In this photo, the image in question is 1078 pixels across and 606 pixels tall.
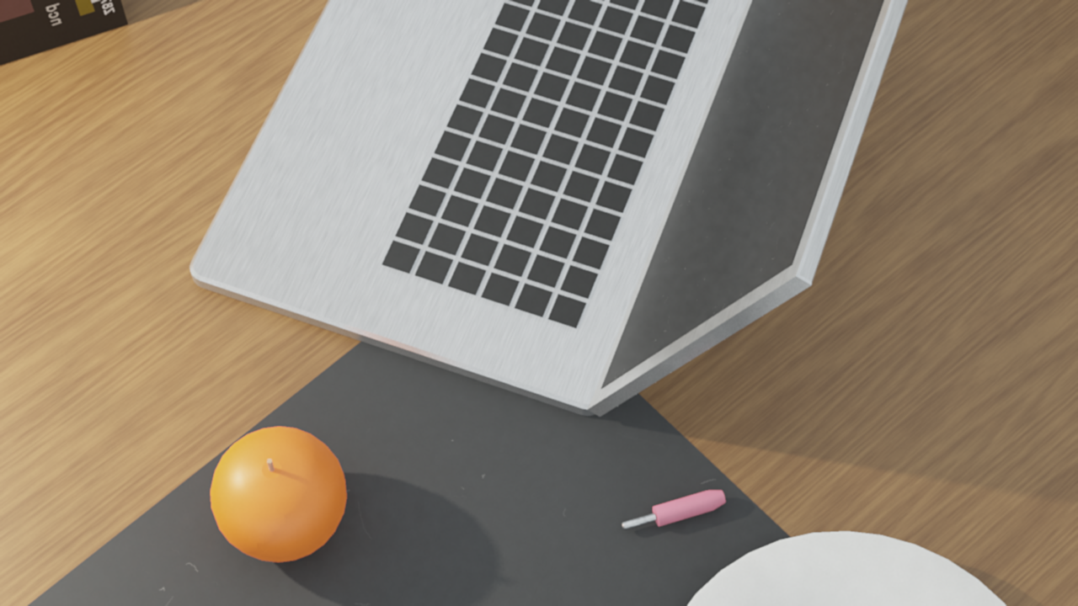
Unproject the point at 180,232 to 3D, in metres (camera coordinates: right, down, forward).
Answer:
(-0.197, -0.039, 1.035)

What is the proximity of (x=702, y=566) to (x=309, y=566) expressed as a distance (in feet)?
0.647

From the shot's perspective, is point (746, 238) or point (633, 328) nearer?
point (746, 238)

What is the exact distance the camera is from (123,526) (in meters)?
0.952

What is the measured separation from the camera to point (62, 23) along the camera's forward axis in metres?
1.077

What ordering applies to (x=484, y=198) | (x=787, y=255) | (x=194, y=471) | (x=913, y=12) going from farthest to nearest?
1. (x=913, y=12)
2. (x=484, y=198)
3. (x=194, y=471)
4. (x=787, y=255)

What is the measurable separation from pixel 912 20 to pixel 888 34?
27.0cm

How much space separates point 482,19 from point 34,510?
1.230 ft

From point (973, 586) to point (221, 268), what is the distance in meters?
0.423

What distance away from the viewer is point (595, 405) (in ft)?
3.168

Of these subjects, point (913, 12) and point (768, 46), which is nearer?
point (768, 46)

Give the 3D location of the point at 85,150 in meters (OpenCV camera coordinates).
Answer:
(-0.255, -0.086, 1.060)

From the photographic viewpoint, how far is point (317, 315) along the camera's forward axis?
3.272 ft

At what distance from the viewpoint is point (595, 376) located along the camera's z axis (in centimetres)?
98.2

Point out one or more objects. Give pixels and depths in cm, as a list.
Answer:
- laptop [552,180]: 103.8 cm

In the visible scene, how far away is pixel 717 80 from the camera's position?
1071mm

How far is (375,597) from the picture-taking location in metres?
0.935

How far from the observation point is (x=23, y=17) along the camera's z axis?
105.9 cm
